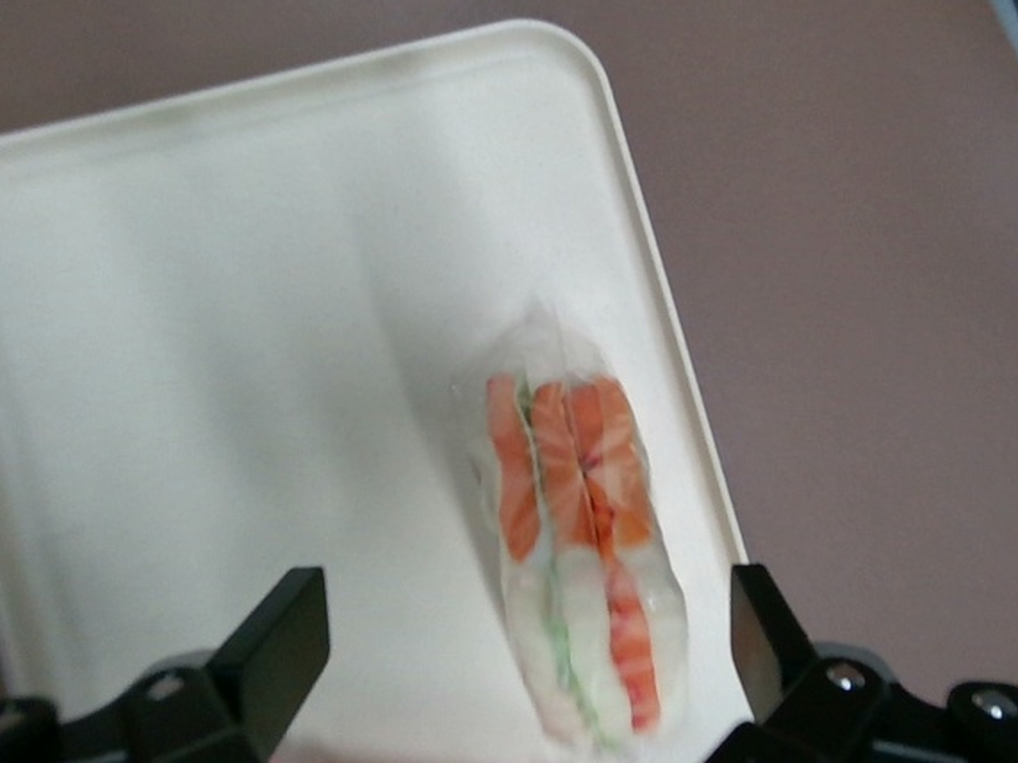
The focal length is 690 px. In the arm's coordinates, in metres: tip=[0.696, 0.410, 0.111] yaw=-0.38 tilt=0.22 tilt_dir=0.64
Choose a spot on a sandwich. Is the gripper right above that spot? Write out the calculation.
Sandwich: pixel (574, 551)
Spot straight below the gripper: (526, 520)
Error right in the image ≈ 0.014 m
Error up in the image ≈ -0.009 m
Image right, in the arm's axes = (cos(yaw), sin(yaw)) = (cos(-0.38), sin(-0.38)) = (0.929, -0.371)
Image up, in the arm's axes = (-sin(yaw), cos(yaw)) = (0.371, 0.929)
Move = error right × image right + error up × image up = 0.014 × (0.929, -0.371) + (-0.009) × (0.371, 0.929) = (0.010, -0.014) m
Goal = tip + move = (0.696, 0.410) + (0.010, -0.014) = (0.706, 0.396) m
Distance to move = √(0.010² + (-0.014)²) = 0.017 m
Lined up (within 0.02 m)? 0.017 < 0.02, so yes
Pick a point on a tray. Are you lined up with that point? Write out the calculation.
Tray: pixel (234, 318)
Spot straight below the gripper: (526, 520)
Error right in the image ≈ -0.109 m
Error up in the image ≈ 0.070 m
Image right, in the arm's axes = (cos(yaw), sin(yaw)) = (cos(-0.38), sin(-0.38)) = (0.929, -0.371)
Image up, in the arm's axes = (-sin(yaw), cos(yaw)) = (0.371, 0.929)
Move = error right × image right + error up × image up = -0.109 × (0.929, -0.371) + 0.070 × (0.371, 0.929) = (-0.075, 0.105) m
Goal = tip + move = (0.696, 0.410) + (-0.075, 0.105) = (0.621, 0.515) m
Distance to move = √((-0.075)² + 0.105²) = 0.129 m
Lined up (within 0.02 m)? 0.129 ≥ 0.02, so no
